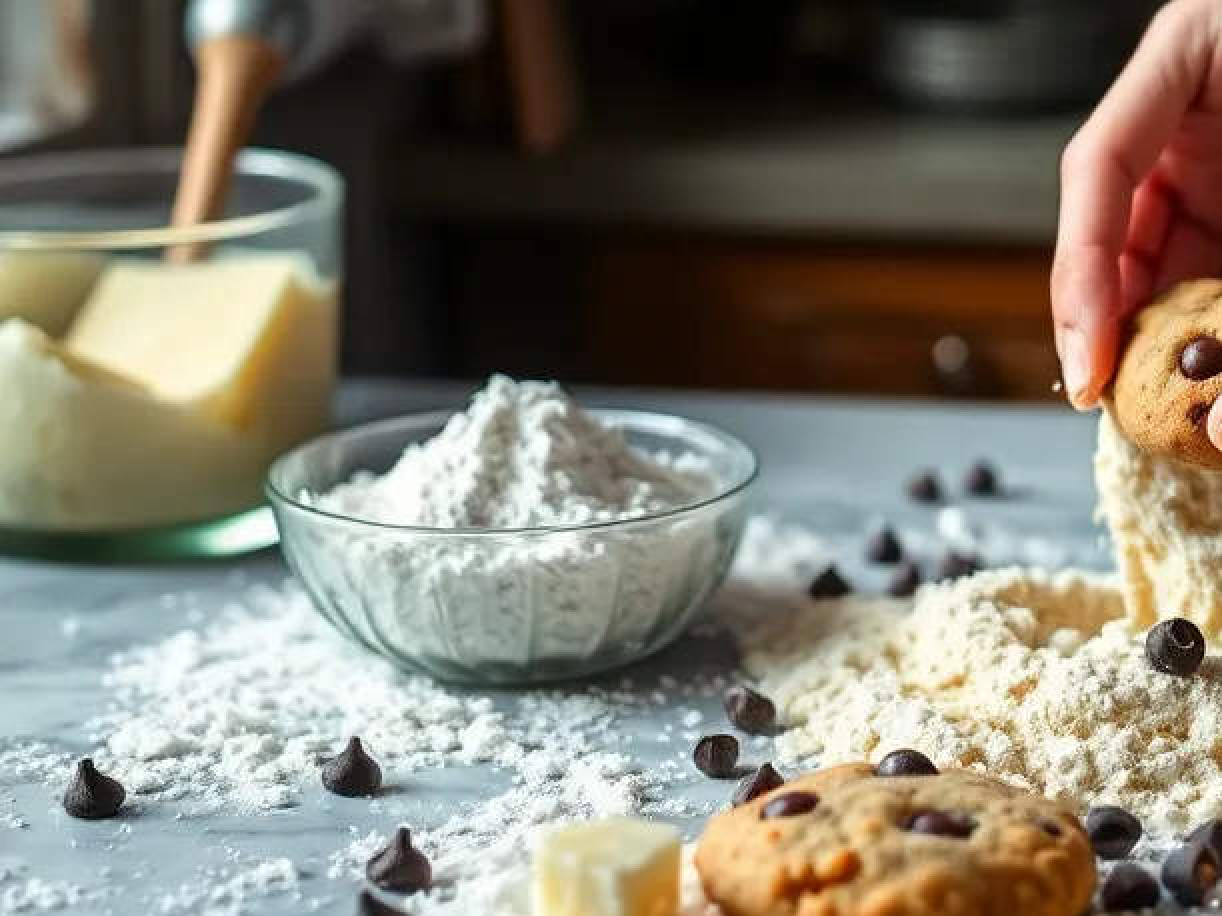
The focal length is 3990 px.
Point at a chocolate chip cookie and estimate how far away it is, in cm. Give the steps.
Position in the image: (899, 867)
Opposite edges: (697, 863), (1095, 871)
Size in the image = √((1095 - 697)² + (871 - 863)²) = 398 px
Physical size ≈ 8.5 cm
Distance = focal length × physical size / size in the image = 3990 × 8.5 / 398 = 85.2 cm
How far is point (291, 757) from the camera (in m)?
0.946
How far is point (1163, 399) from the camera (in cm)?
95.8
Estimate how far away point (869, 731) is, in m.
0.953
